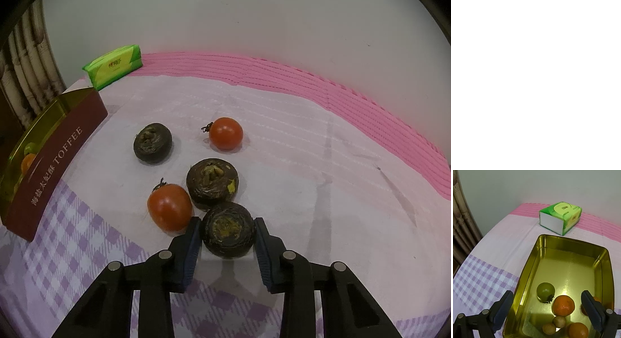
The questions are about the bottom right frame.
What's the distance from my viewpoint to the green tissue pack at column 560, row 217? 0.259 m.
Between the green tissue pack at column 560, row 217 and the green tomato at column 545, row 292, how far is it? 0.204 m.
I want to know how far the gold tin at column 605, row 258 is from point column 464, row 246. 1.120 m.
